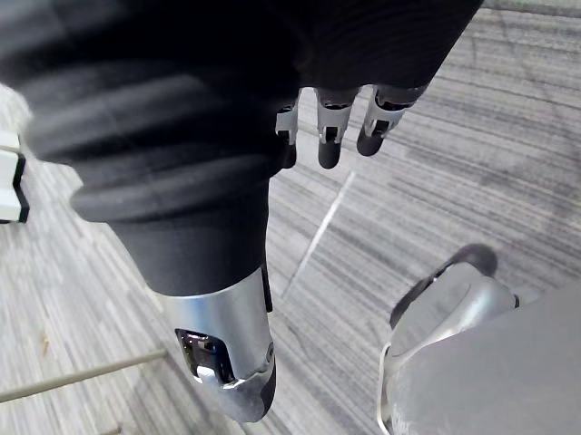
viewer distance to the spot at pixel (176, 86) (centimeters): 4.3
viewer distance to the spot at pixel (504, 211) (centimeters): 40.3
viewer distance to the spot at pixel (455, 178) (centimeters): 44.4
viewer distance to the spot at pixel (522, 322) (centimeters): 17.3
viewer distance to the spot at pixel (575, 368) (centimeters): 12.4
